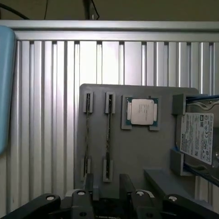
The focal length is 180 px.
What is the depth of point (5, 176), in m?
0.32
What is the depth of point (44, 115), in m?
0.32
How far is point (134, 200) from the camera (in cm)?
9.2
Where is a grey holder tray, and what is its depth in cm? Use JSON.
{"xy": [139, 151], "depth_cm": 30.9}
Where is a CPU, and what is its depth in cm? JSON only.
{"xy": [142, 112], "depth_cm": 29.6}
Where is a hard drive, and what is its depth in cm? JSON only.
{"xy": [207, 137], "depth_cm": 22.0}
